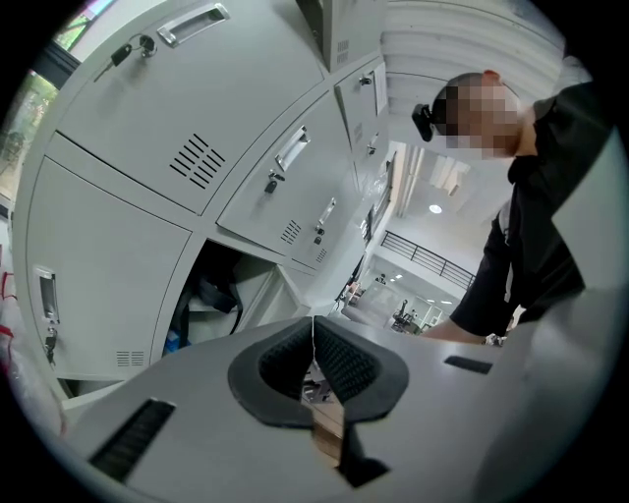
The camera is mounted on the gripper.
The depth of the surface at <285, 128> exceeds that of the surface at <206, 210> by 36 mm.
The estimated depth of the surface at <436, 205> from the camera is 4526 mm.
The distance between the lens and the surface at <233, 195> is 247 mm.
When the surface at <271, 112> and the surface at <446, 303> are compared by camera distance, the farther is the surface at <446, 303>.
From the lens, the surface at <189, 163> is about 163 mm away.
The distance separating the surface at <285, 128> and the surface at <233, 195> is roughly 175 mm.
